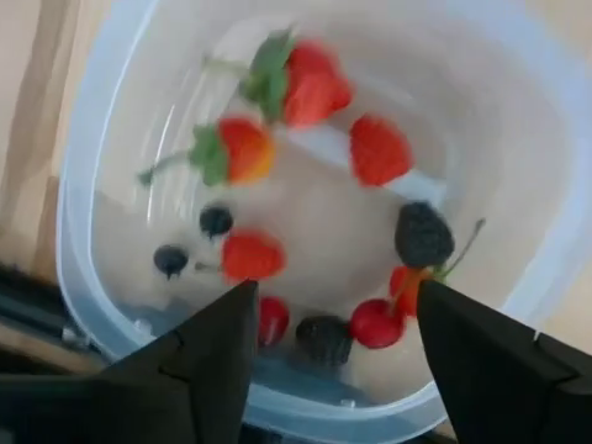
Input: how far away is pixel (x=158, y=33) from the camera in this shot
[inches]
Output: I'd estimate 6.4 in.
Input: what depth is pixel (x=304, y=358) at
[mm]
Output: Roughly 207 mm.
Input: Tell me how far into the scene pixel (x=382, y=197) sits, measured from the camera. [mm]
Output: About 183 mm from the camera.
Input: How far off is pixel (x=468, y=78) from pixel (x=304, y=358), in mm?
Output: approx 152 mm
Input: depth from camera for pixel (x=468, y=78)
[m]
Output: It's 0.164 m away.
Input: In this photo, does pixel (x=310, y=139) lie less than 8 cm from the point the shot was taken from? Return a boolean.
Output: false
